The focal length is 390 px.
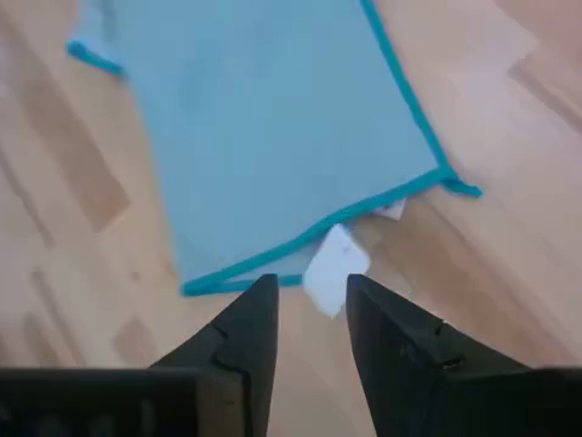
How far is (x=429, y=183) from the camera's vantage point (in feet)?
0.738

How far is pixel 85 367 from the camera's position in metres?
0.323

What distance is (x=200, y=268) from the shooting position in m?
0.282

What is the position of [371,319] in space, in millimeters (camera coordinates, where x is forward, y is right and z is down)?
(84, 17, 22)

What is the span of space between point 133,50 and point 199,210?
0.144m

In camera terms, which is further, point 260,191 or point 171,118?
point 171,118

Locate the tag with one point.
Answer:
(340, 270)

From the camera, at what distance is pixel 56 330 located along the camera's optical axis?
0.334 metres

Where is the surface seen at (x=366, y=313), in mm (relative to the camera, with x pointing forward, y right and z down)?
(86, 16, 21)

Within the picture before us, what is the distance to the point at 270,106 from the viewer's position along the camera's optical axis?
0.265 meters

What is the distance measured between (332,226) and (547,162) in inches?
4.66

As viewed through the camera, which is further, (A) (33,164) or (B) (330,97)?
(A) (33,164)

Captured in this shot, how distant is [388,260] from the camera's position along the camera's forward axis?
0.237 meters

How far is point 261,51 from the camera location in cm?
26.9

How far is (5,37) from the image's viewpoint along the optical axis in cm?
36.8

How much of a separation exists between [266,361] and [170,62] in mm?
278

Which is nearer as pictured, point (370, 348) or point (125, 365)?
point (370, 348)

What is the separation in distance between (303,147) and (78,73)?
0.222 meters
